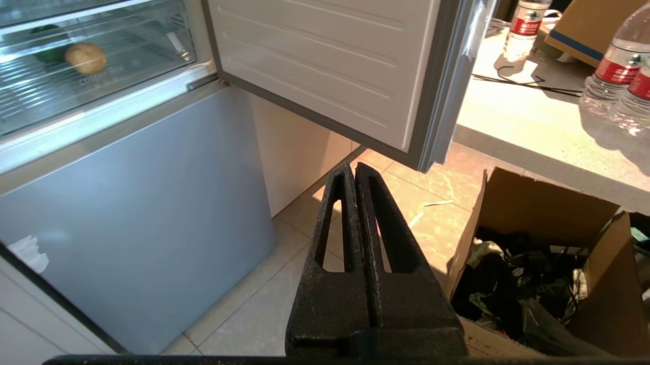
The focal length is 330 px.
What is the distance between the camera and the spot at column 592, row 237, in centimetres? Approximately 117.3 cm.
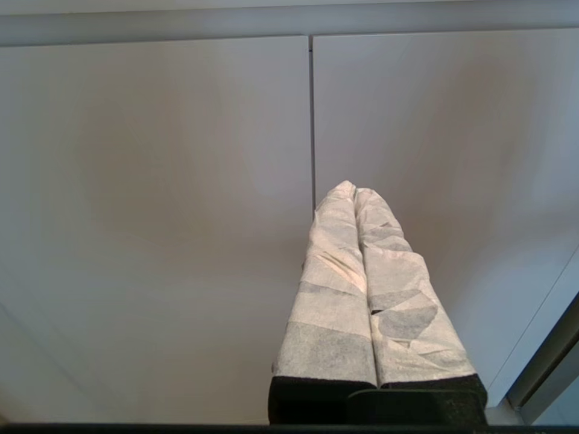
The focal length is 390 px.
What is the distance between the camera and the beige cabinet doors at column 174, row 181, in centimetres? Approximately 53.4 cm.
